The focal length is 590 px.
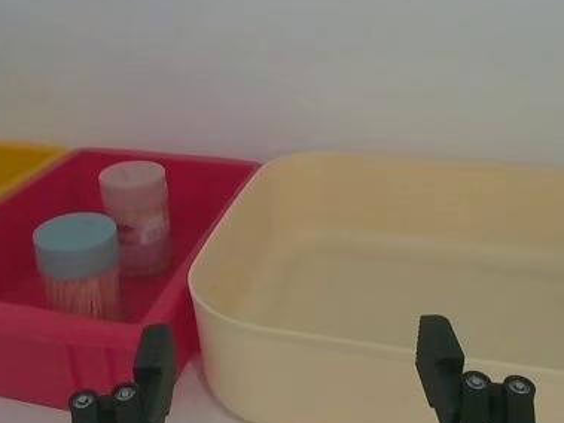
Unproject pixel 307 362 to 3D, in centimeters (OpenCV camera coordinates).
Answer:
(1.2, 7.4, 28.7)

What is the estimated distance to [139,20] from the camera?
524 millimetres

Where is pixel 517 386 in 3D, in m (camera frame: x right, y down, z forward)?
(0.059, 0.044, 0.147)

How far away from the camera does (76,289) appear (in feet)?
1.123

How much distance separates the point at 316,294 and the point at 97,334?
0.191m

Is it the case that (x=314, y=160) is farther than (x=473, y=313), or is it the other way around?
(x=314, y=160)

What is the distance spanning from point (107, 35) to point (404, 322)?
14.53 inches

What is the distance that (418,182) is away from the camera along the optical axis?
1.610 ft

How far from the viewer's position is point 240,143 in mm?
555

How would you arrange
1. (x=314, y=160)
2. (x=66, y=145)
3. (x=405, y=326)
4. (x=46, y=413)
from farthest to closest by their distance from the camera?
(x=66, y=145)
(x=314, y=160)
(x=405, y=326)
(x=46, y=413)

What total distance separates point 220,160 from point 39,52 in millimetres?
222

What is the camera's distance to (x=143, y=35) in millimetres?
530

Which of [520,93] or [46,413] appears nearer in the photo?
[46,413]

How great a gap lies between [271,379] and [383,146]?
27.7 centimetres

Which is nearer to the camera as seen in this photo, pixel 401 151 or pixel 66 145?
pixel 401 151

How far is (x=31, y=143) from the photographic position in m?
0.558

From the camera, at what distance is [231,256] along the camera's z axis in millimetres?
397

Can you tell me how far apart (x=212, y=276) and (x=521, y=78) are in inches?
11.37

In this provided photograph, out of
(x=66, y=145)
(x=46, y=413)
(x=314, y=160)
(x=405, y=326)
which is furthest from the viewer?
(x=66, y=145)

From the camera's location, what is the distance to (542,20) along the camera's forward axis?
0.434 m

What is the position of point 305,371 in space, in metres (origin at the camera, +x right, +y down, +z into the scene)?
(0.012, 0.079, 0.292)

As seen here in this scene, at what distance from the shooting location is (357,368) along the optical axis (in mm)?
285

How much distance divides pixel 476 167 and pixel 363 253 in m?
0.116
